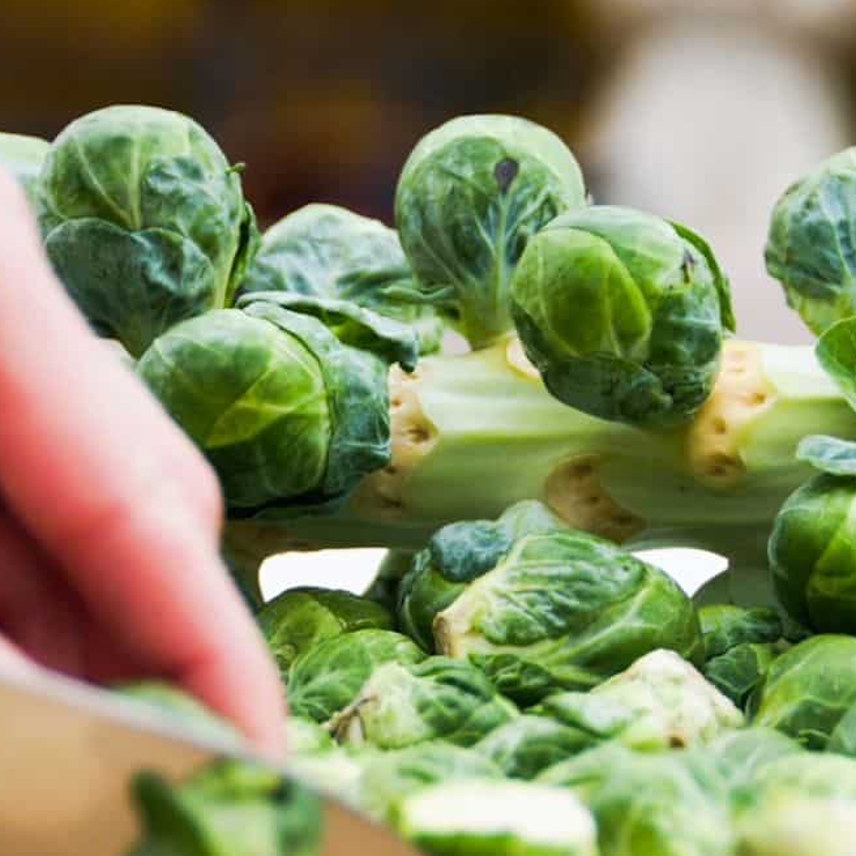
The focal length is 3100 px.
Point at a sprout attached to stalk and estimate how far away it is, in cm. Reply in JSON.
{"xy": [282, 398], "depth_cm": 50.9}
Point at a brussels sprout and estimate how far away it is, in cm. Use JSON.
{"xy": [543, 603], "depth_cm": 50.6}
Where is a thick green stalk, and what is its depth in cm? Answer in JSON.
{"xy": [724, 448], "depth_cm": 53.4}
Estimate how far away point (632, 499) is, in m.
0.550
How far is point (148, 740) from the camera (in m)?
0.373
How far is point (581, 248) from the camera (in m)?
0.511
